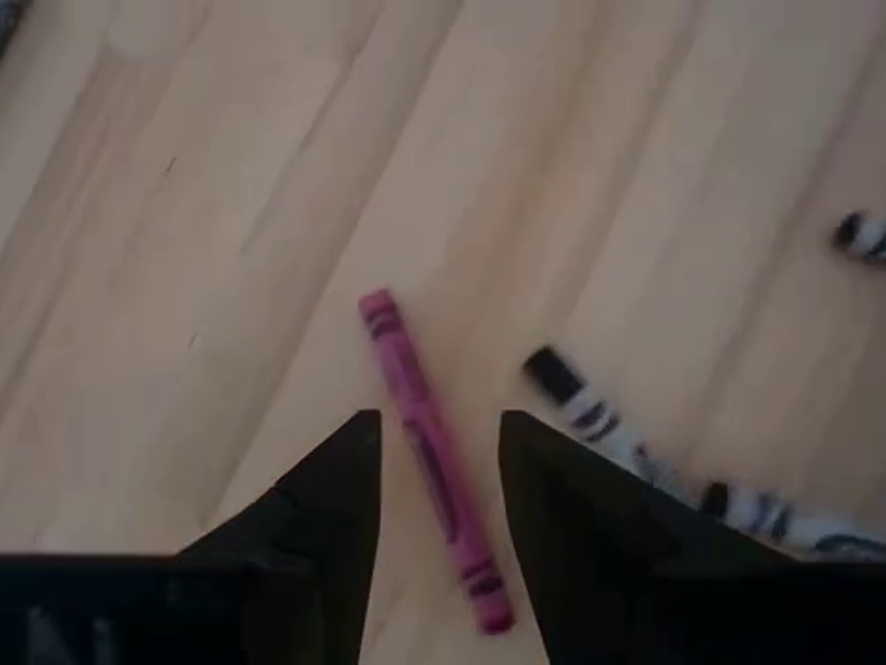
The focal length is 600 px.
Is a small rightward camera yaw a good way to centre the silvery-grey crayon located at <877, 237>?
Yes

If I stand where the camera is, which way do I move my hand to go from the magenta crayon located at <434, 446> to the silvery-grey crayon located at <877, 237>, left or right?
Right

